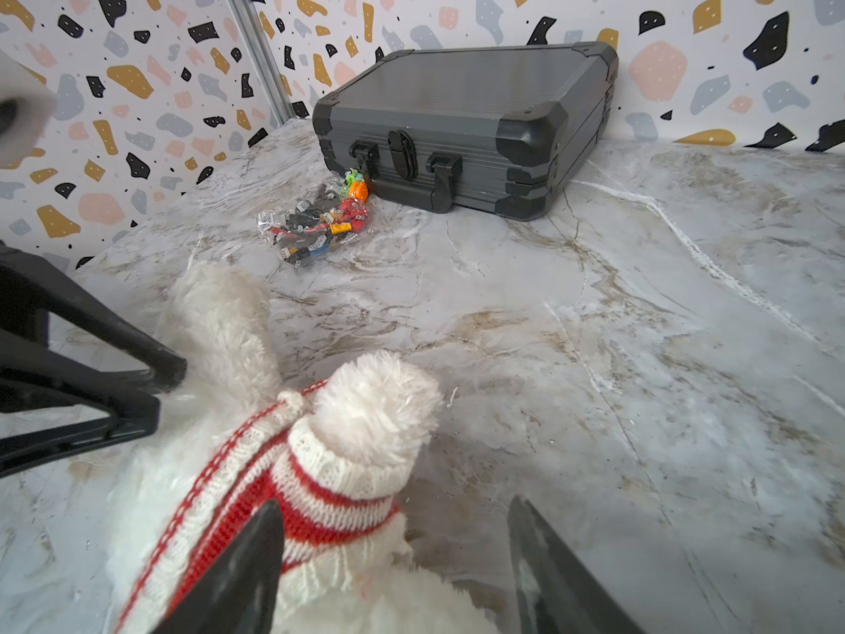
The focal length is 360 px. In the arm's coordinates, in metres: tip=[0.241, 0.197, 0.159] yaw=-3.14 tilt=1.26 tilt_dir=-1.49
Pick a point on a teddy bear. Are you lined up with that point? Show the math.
Teddy bear: at (320, 447)
Where the gripper would land if lowered vertically: (451, 606)
Error right in the image ≈ -0.030 m
Error up in the image ≈ 0.028 m
Image right, in the arm's axes = (cos(yaw), sin(yaw)) = (cos(-3.14), sin(-3.14)) = (-1.000, -0.002)
Image up, in the arm's axes = (-sin(yaw), cos(yaw)) = (0.002, -1.000)
Move = error right * image right + error up * image up = -0.030 * (-1.000, -0.002) + 0.028 * (0.002, -1.000) = (0.030, -0.028) m
Goal = tip + move = (0.241, 0.197) + (0.030, -0.028) = (0.271, 0.169) m
Distance to move = sqrt(0.030^2 + (-0.028)^2) = 0.041 m
Lined up (within 0.02 m)? 0.041 >= 0.02, so no
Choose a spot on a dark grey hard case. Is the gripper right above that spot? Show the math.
Dark grey hard case: at (475, 128)
Where the gripper would land if lowered vertically: (451, 606)
Error right in the image ≈ 0.074 m
Error up in the image ≈ 0.333 m
Image right, in the arm's axes = (cos(yaw), sin(yaw)) = (cos(-3.14), sin(-3.14)) = (-1.000, -0.002)
Image up, in the arm's axes = (-sin(yaw), cos(yaw)) = (0.002, -1.000)
Move = error right * image right + error up * image up = 0.074 * (-1.000, -0.002) + 0.333 * (0.002, -1.000) = (-0.073, -0.333) m
Goal = tip + move = (0.241, 0.197) + (-0.073, -0.333) = (0.168, -0.136) m
Distance to move = sqrt((-0.073)^2 + (-0.333)^2) = 0.341 m
Lined up (within 0.02 m)? 0.341 >= 0.02, so no
